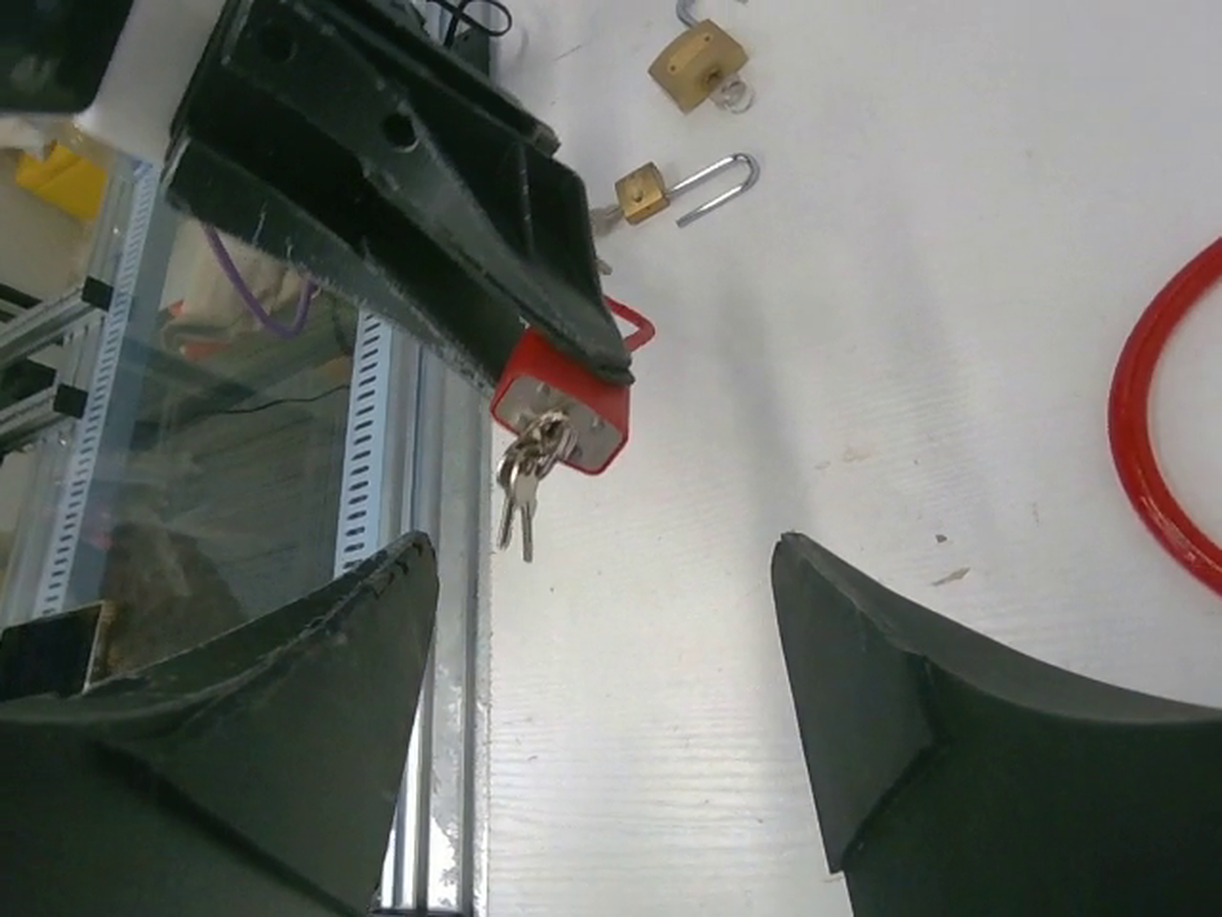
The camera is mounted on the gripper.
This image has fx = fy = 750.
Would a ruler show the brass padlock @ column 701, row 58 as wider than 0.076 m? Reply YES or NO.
NO
